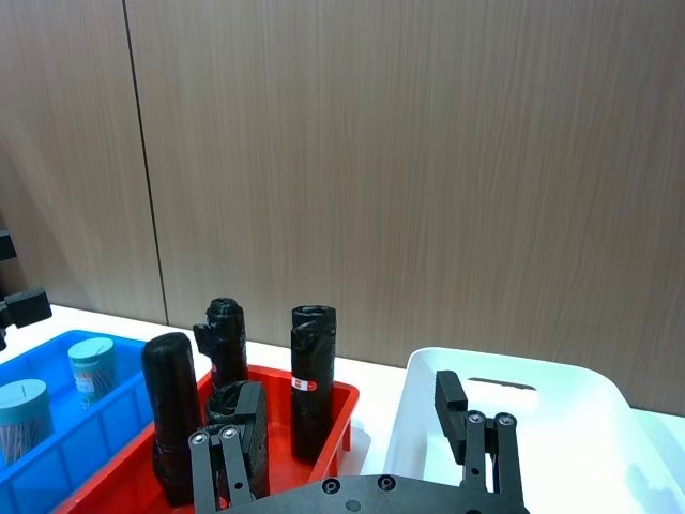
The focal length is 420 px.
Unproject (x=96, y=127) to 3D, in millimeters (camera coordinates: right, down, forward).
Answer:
(-387, -206, 663)

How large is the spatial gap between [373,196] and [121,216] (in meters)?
0.43

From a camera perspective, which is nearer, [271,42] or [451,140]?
[451,140]

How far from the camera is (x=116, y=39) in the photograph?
60.5 cm

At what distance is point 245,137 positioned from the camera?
0.60 m

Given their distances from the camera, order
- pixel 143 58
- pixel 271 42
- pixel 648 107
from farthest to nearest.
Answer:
pixel 143 58, pixel 271 42, pixel 648 107

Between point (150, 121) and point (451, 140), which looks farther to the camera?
point (150, 121)

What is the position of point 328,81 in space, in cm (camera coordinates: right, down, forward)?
(-1.6, -22.5, 53.7)

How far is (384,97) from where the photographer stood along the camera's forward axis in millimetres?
522

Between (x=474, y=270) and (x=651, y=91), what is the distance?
0.27 m

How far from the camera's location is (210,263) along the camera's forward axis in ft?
2.22

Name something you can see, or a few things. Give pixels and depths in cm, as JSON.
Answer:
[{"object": "cotton swabs", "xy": [24, 413], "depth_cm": 41.2}]

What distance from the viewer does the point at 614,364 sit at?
52.9 centimetres

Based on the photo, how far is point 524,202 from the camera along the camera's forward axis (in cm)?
50.5

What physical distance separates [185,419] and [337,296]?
0.987ft

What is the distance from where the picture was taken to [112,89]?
2.077ft

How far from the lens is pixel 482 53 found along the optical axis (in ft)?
1.55

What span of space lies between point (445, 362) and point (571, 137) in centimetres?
28.7
